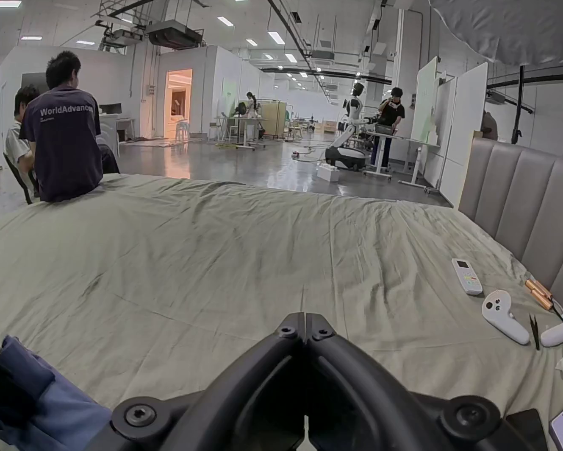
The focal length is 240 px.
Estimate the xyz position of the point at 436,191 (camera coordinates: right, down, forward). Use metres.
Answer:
(2.281, -0.493, 3.044)

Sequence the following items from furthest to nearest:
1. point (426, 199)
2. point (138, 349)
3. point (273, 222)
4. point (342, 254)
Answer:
1. point (426, 199)
2. point (273, 222)
3. point (342, 254)
4. point (138, 349)

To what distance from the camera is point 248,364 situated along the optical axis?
7.2 cm

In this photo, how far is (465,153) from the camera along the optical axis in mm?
2129

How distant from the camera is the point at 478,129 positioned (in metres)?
1.786

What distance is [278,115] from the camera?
254.06 inches

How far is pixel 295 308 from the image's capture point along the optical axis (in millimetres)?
394

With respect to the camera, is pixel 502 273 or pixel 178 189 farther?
pixel 178 189

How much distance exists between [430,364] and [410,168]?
208.79 inches

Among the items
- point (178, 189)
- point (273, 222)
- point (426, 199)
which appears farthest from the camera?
point (426, 199)

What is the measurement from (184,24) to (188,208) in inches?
296.09

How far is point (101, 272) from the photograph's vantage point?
0.414 m

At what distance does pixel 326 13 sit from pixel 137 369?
26.553 feet

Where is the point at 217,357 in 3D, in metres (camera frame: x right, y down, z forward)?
(-0.091, 0.180, 0.295)

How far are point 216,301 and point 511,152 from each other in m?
0.967

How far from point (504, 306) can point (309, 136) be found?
261.95 inches

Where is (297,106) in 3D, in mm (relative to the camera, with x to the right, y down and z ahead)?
(403, -3472, 6459)

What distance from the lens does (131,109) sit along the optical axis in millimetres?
5880

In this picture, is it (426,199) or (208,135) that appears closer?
(426,199)

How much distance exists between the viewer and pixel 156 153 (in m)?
4.806

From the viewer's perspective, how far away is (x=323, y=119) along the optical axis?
636.9cm

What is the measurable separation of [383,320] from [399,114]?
4.296m

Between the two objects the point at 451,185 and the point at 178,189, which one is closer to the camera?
the point at 178,189
